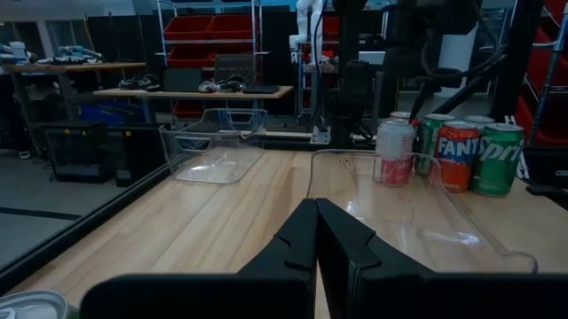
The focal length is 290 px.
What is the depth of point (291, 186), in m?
0.561
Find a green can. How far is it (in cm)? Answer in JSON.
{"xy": [501, 143], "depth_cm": 47.4}
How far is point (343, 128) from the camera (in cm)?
73.4
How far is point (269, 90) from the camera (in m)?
2.677
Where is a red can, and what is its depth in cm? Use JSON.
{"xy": [458, 137], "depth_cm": 49.2}
